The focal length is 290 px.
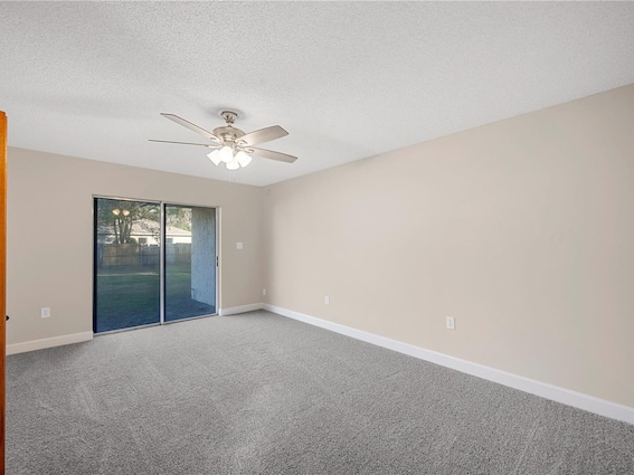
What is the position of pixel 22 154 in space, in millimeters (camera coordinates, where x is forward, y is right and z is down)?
(3575, -3513, -991)

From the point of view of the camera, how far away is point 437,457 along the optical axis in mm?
1726

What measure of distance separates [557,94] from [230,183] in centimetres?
470

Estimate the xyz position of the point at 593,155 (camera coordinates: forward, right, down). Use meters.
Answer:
(2.14, 2.13, -0.63)

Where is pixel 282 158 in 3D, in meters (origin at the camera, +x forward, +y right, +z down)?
(2.89, -0.34, -0.79)

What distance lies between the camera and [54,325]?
3757 millimetres

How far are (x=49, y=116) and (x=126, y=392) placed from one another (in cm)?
255

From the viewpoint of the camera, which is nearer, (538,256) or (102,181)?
(538,256)

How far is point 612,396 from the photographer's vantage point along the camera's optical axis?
6.74ft

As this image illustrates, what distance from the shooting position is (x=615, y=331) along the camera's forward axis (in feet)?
6.70

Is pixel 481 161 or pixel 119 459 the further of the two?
pixel 481 161

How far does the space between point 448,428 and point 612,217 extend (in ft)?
6.42

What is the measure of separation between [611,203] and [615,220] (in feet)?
0.42

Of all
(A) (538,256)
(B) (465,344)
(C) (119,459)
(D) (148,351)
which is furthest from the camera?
(D) (148,351)

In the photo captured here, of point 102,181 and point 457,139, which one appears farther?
point 102,181

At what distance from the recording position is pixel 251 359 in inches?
128

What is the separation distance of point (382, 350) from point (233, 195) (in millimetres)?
3718

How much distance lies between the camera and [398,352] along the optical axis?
3403 mm

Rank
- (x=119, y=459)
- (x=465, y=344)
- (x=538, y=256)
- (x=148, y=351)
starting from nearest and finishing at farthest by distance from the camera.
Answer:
(x=119, y=459), (x=538, y=256), (x=465, y=344), (x=148, y=351)

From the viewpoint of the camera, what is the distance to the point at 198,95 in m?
2.23

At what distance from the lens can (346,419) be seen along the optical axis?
211 cm

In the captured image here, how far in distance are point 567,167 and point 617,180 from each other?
1.06ft

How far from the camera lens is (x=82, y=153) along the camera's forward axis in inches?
148
